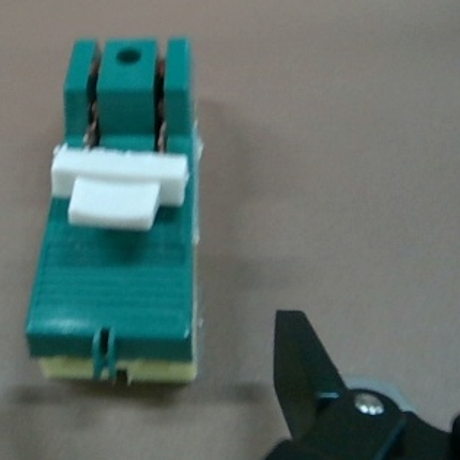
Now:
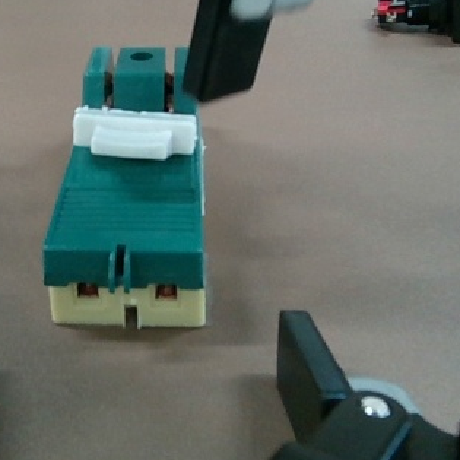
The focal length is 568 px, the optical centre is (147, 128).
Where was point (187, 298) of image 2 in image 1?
[177, 366]
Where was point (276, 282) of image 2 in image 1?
[272, 319]
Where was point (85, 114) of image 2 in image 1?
[64, 160]
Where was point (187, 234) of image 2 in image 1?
[175, 312]
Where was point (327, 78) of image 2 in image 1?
[346, 21]
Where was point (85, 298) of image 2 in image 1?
[73, 364]
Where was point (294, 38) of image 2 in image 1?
out of view
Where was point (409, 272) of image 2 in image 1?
[411, 305]
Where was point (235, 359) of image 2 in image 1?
[225, 420]
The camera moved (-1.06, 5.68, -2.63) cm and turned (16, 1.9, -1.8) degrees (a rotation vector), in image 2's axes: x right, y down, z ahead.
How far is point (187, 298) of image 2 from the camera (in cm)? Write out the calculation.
Same point in image 1: (177, 366)
Lens distortion: small
Corrected for the turn = (177, 366) rotated by (-16, -1.9, 1.8) degrees = (150, 584)
Disparity in y = 584 - 298 = 286 px
Pixels from centre = 584 - 128 = 456 px
Depth = (focal length · move down - pixels from centre · move ahead) / disparity = (568 · 5.68 - 456 · (-2.63)) / 286 = (3226.24 - (-1199.28)) / 286 = 4425.52 / 286 = 15.5 cm
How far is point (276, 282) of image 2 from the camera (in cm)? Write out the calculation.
Same point in image 1: (272, 319)
Lens distortion: small
Corrected for the turn = (272, 319) rotated by (-16, -1.9, 1.8) degrees = (260, 522)
Disparity in y = 522 - 282 = 240 px
Pixels from centre = 522 - 128 = 394 px
Depth = (focal length · move down - pixels from centre · move ahead) / disparity = (568 · 5.68 - 394 · (-2.63)) / 240 = (3226.24 - (-1036.22)) / 240 = 4262.46 / 240 = 17.8 cm
